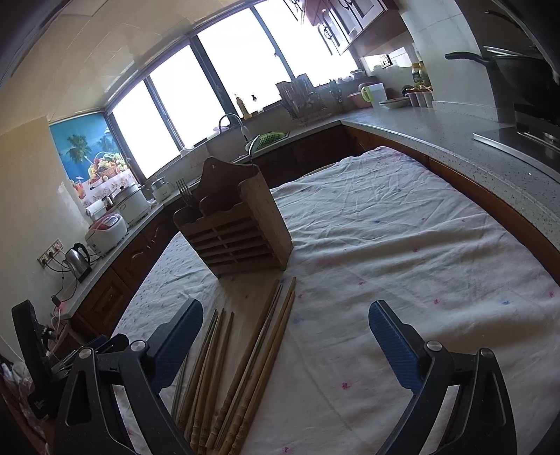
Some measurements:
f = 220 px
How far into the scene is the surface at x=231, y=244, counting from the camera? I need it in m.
Depth: 0.311 m.

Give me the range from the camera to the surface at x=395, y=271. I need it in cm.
Looks like 22.1 cm.

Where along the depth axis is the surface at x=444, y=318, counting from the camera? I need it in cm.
The depth is 14.5 cm.

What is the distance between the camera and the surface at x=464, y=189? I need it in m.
I'd estimate 0.267 m.

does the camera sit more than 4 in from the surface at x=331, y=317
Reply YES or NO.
YES

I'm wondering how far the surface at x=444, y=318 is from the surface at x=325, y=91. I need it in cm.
My estimate is 170.3 cm.

